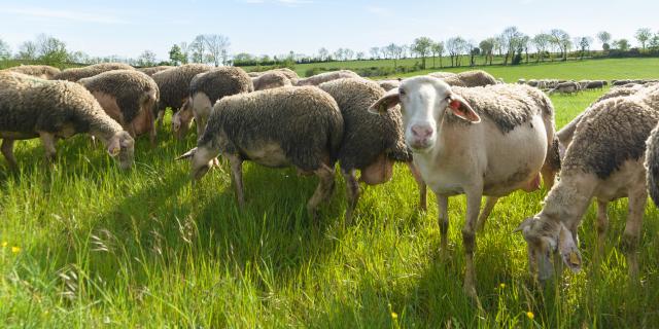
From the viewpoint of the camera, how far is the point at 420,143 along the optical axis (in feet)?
8.72

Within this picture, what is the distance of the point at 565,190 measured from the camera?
3064mm

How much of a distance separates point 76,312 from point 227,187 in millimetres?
3210

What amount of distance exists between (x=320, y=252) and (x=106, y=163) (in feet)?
15.1

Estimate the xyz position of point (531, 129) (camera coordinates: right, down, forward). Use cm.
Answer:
(176, -31, 374)

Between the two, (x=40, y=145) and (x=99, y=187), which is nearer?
(x=99, y=187)

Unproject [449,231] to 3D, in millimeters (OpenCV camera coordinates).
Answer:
(1121, 630, 4020)

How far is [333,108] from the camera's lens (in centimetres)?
448

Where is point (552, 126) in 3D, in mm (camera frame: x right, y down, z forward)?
(2219, -374, 4281)

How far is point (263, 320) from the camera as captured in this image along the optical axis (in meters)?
2.44

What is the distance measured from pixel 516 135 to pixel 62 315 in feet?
11.1

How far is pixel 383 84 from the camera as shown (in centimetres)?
761

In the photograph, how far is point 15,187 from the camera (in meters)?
4.82

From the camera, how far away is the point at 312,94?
14.9 feet

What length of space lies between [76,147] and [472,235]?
7351 millimetres

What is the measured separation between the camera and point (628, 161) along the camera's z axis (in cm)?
299

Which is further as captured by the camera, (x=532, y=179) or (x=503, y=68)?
(x=503, y=68)

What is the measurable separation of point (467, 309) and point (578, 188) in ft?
4.06

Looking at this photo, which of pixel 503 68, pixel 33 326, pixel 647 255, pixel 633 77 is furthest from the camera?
pixel 503 68

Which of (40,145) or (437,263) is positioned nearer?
(437,263)

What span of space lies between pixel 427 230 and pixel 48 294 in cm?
303

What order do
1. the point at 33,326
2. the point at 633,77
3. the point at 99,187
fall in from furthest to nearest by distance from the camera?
1. the point at 633,77
2. the point at 99,187
3. the point at 33,326

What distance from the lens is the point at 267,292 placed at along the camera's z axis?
9.85 ft
